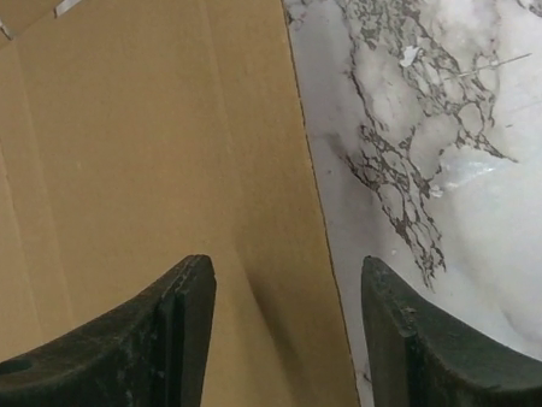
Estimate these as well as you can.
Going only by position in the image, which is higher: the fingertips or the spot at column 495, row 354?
the fingertips
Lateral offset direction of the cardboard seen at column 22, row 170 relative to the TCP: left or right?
left
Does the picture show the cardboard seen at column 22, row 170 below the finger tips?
no
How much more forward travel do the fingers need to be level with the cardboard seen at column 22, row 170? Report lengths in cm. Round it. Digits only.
8
